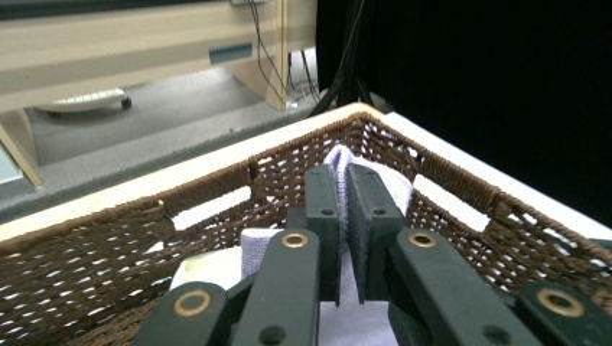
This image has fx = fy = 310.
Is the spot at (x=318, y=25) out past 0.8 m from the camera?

Yep.

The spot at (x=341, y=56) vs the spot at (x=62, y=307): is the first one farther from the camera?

Yep.

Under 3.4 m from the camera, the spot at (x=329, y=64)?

Yep.

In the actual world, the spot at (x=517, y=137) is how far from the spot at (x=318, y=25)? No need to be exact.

Roughly 1.0 m.

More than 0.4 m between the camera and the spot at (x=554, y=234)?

Nope.

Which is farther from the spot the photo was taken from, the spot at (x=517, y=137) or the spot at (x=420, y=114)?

The spot at (x=420, y=114).

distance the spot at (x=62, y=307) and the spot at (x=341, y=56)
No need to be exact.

Roughly 1.5 m.

